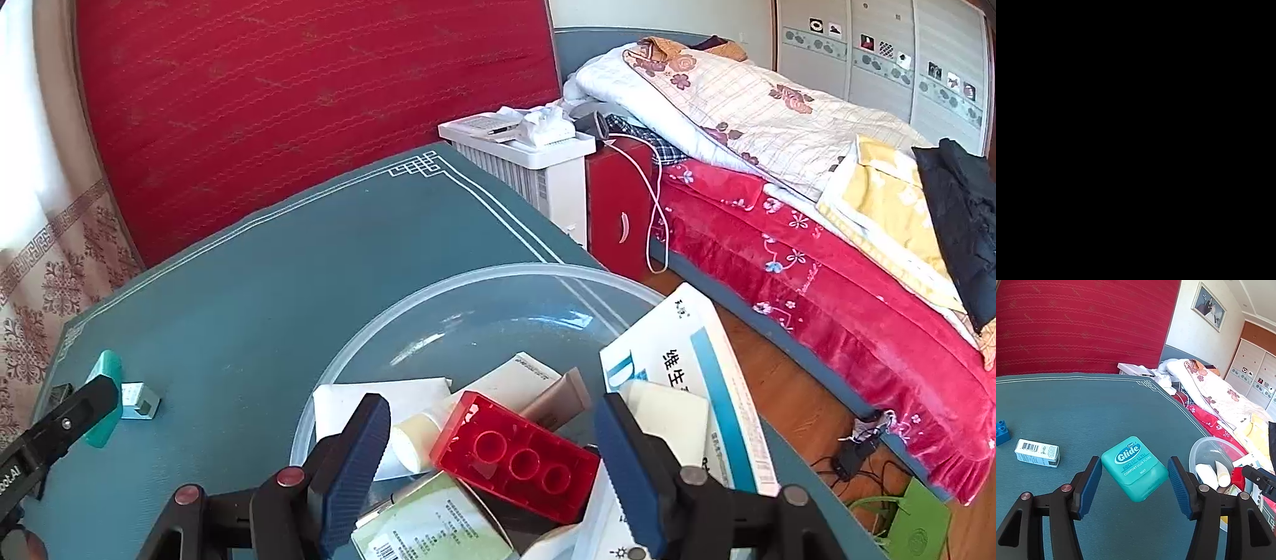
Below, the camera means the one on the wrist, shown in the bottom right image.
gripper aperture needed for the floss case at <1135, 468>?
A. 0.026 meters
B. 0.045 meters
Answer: B.
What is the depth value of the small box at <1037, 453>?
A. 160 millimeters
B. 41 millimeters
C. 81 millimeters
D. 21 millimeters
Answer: A.
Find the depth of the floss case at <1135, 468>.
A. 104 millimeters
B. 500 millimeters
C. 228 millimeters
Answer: A.
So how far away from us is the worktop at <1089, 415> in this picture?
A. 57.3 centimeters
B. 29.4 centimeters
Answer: B.
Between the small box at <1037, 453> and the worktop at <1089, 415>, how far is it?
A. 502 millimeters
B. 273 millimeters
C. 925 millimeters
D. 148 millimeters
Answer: D.
